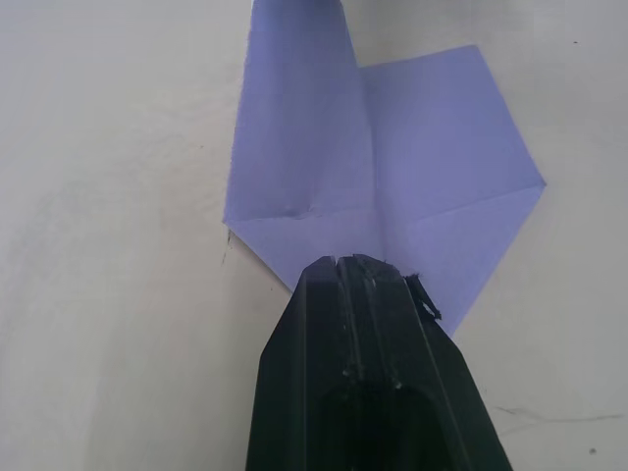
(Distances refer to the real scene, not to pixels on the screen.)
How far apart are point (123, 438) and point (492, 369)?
0.093 meters

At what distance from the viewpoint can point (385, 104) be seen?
0.129 meters

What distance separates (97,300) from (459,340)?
0.352 ft

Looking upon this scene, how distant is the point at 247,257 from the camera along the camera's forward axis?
113 millimetres

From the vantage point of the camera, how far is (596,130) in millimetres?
117

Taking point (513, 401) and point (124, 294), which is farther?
point (124, 294)

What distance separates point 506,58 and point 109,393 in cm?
17.1

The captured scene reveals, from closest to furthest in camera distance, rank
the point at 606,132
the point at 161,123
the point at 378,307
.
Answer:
the point at 378,307, the point at 606,132, the point at 161,123

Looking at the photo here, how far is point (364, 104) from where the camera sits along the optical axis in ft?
0.423

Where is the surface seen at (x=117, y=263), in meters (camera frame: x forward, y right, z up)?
(0.127, -0.065, -0.009)

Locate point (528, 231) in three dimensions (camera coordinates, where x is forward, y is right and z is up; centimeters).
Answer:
(10.2, 5.7, 0.1)

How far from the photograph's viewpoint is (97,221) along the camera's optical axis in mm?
139

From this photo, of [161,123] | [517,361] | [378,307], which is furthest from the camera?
[161,123]

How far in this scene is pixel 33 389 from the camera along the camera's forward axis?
11.0cm

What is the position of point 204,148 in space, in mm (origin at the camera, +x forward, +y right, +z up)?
(146, -42, 33)

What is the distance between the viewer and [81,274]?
12.8 centimetres

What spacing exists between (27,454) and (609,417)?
14.0cm

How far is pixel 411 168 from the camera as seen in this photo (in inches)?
4.51

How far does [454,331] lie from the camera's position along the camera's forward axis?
0.092 metres

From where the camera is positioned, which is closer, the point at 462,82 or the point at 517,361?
the point at 517,361

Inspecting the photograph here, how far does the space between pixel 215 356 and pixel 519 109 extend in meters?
0.123

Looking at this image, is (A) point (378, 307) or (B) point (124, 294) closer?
(A) point (378, 307)

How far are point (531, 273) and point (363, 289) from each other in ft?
0.179
